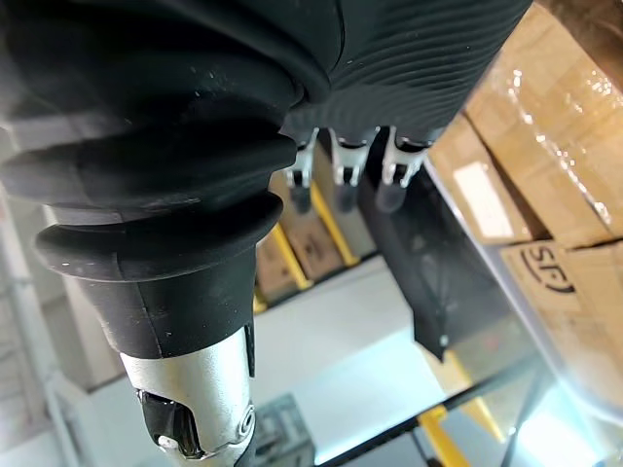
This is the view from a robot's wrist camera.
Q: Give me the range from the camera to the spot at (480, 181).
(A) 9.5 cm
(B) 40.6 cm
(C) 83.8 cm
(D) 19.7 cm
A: (B)
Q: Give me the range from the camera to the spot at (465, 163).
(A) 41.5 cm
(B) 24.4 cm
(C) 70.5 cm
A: (A)
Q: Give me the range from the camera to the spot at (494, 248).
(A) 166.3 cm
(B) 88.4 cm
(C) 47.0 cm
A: (C)
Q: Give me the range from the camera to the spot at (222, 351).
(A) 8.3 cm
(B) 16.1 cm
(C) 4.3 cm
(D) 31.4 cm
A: (A)
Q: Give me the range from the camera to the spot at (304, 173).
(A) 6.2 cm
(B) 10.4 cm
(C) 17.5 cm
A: (C)
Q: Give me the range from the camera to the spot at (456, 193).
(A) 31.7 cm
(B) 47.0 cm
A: (B)
